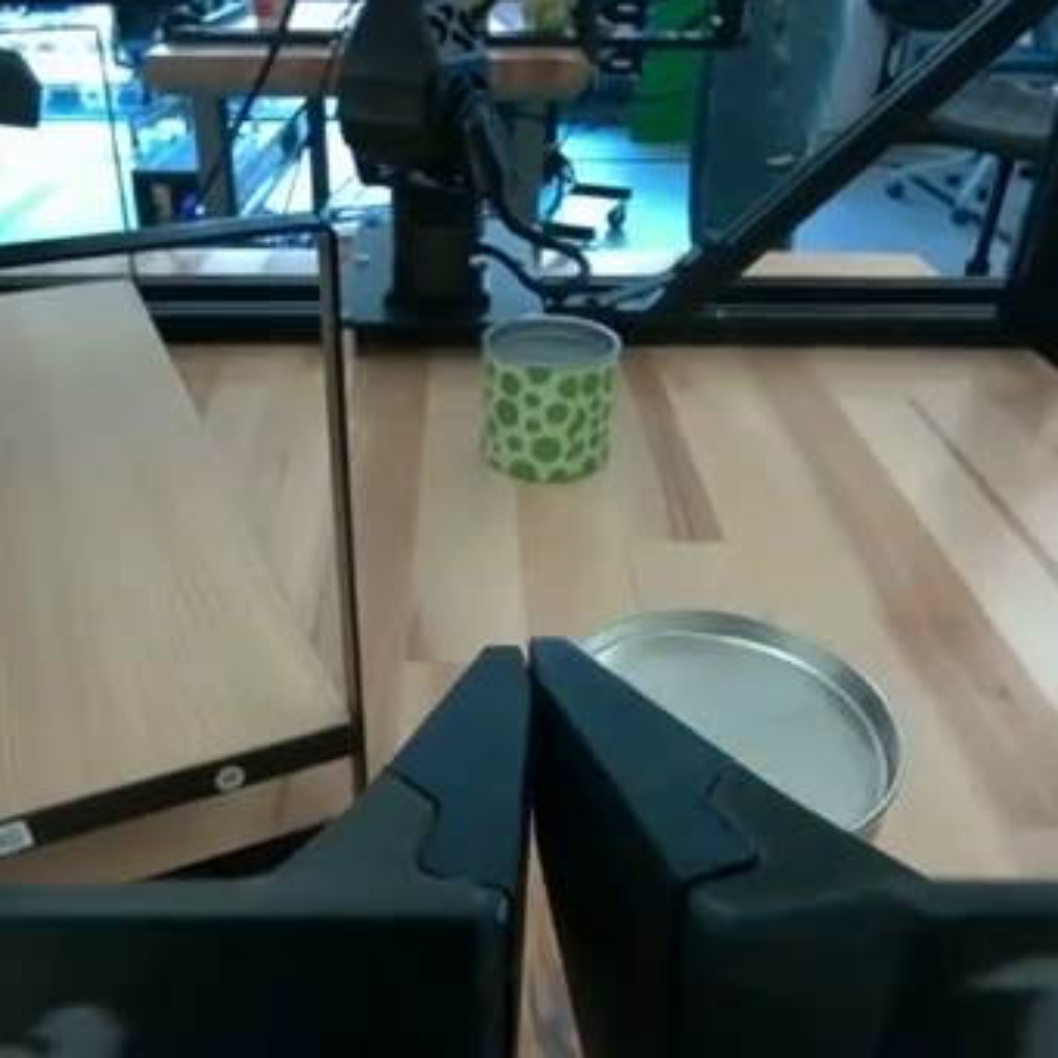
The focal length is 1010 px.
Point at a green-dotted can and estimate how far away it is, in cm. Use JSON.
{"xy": [547, 355], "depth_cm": 46.4}
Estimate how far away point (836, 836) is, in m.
0.064
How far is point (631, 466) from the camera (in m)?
0.478
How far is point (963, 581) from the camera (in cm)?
39.9
